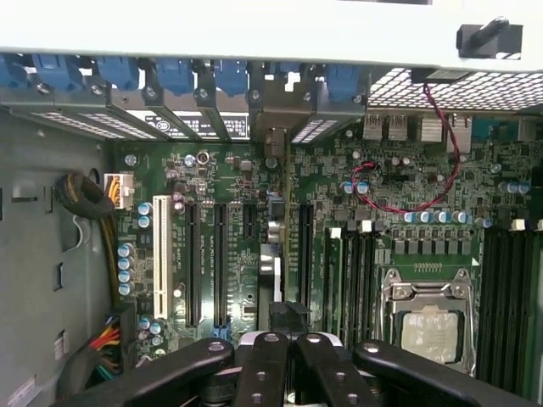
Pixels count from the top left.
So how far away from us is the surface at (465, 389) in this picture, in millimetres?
approximately 81 millimetres
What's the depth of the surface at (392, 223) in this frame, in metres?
approximately 0.249 metres
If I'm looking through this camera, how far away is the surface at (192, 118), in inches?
approximately 6.4 inches
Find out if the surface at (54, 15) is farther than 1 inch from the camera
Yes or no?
yes
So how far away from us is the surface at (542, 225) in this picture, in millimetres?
approximately 239 millimetres
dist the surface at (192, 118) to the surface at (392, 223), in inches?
approximately 6.5 inches
